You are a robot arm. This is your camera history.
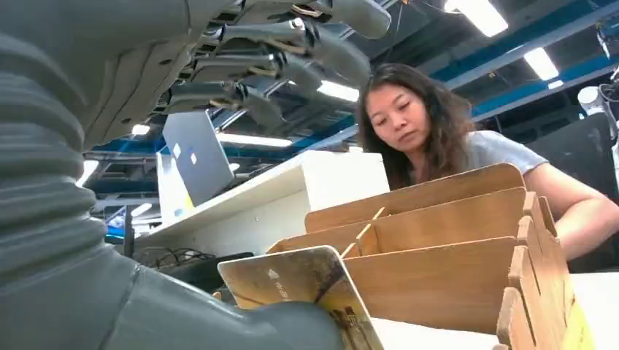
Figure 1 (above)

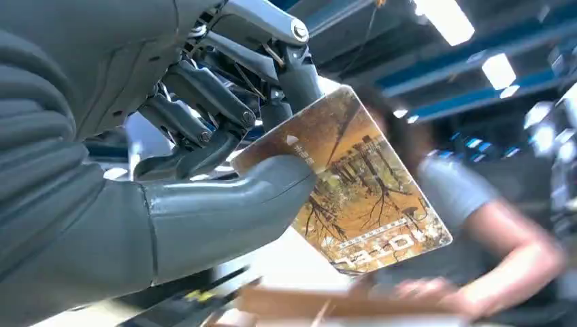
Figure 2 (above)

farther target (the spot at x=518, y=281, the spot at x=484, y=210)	spot at x=484, y=210
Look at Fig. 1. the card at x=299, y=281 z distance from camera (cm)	8.7
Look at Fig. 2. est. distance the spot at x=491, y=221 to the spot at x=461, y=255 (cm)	11.0
